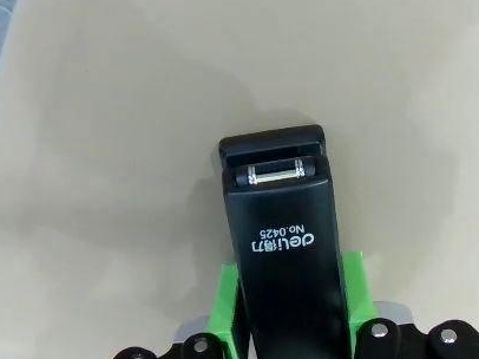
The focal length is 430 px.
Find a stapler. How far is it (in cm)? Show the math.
Position in the image: (283, 265)
Opposite edges: (242, 288), (343, 273)
Size in pixels = sqrt((343 - 242)^2 + (288 - 273)^2) = 102 px
True size: about 2.8 cm
Distance from the camera = focal length * true size / size in pixels = 430 * 2.8 / 102 = 11.8 cm
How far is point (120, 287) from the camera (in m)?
0.168
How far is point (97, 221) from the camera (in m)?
0.152
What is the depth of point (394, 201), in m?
0.151
